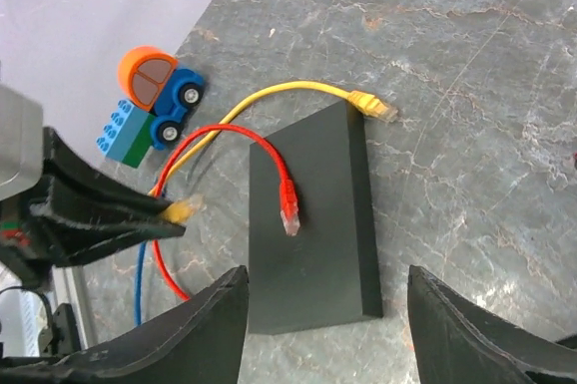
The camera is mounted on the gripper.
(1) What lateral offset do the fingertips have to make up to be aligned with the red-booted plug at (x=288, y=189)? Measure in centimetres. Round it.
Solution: It comes to 3 cm to the left.
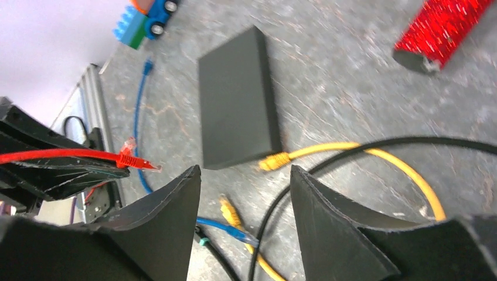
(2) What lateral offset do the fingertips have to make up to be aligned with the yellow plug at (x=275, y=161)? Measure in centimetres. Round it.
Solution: It comes to 3 cm to the right.
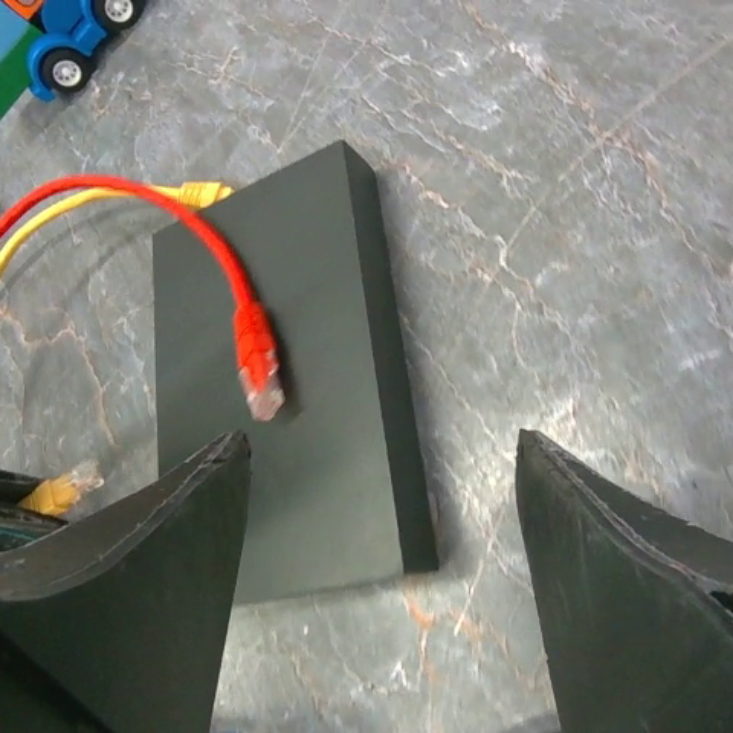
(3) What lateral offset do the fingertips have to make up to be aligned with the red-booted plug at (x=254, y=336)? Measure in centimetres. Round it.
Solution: It comes to 5 cm to the left.
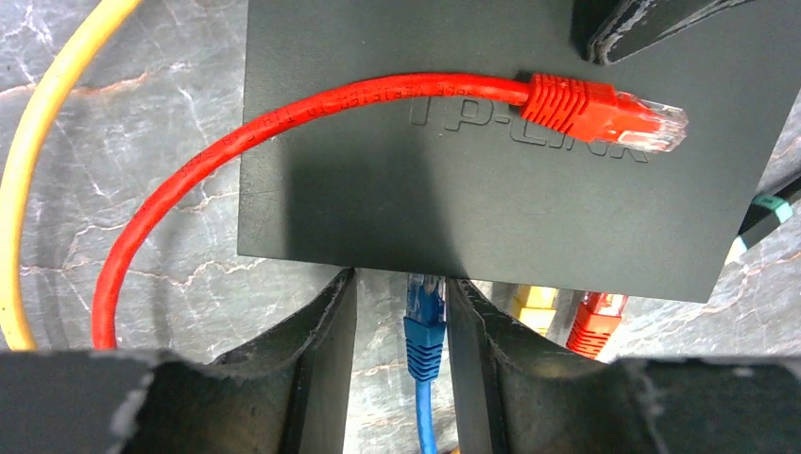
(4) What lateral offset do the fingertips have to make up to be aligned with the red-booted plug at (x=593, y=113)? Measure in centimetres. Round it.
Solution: It comes to 5 cm to the right.
